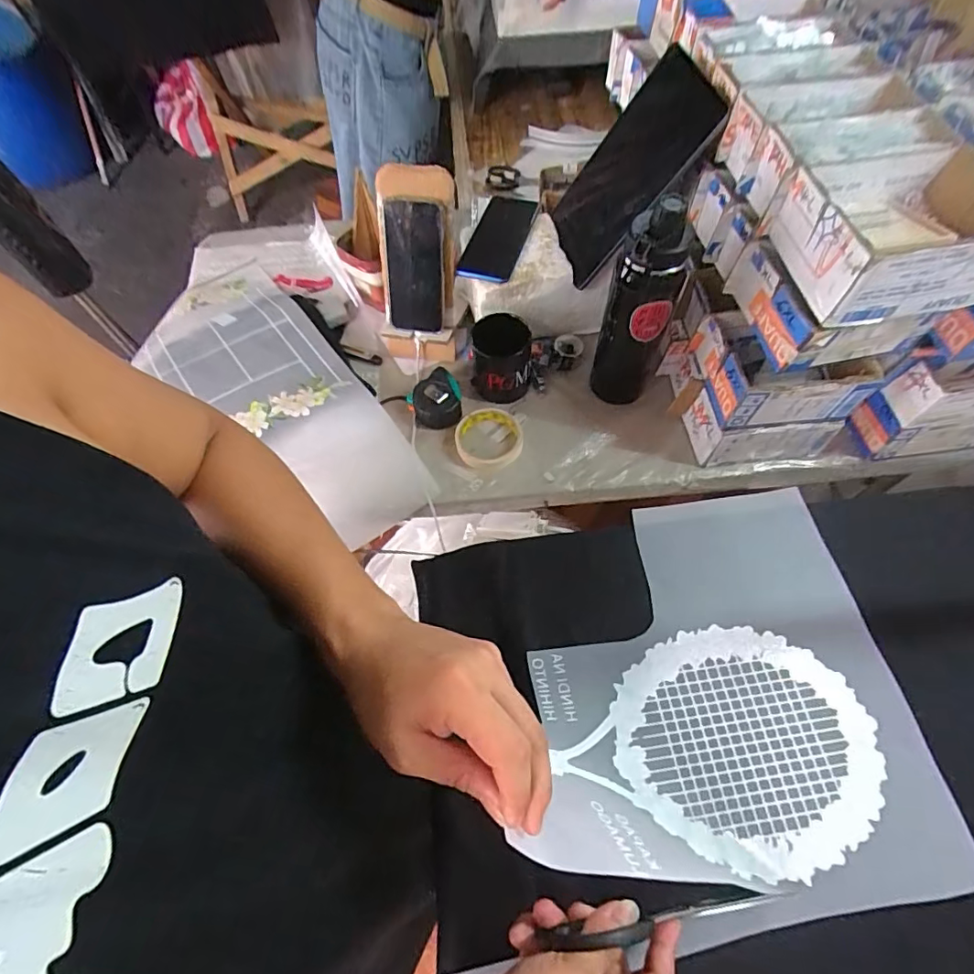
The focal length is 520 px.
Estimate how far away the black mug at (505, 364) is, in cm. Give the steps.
Edges: (501, 313), (501, 404)
Actual span ~ 12.7 cm
Span in the image = 404 - 313 = 91 px
Depth = focal length * actual span / span in the image = 520 * 12.7 / 91 = 72.6 cm
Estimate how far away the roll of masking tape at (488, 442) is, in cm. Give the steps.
Edges: (454, 438), (523, 438)
Actual span ~ 9.7 cm
Span in the image = 523 - 454 = 69 px
Depth = focal length * actual span / span in the image = 520 * 9.7 / 69 = 73.1 cm
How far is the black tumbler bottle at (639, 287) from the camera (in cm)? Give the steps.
Edges: (676, 194), (612, 404)
Actual span ~ 27.8 cm
Span in the image = sqrt((676 - 612)**2 + (404 - 194)**2) = 220 px
Depth = focal length * actual span / span in the image = 520 * 27.8 / 220 = 65.7 cm
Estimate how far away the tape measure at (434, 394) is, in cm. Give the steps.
Edges: (439, 366), (439, 430)
Actual span ~ 9.2 cm
Span in the image = 430 - 366 = 64 px
Depth = focal length * actual span / span in the image = 520 * 9.2 / 64 = 74.8 cm
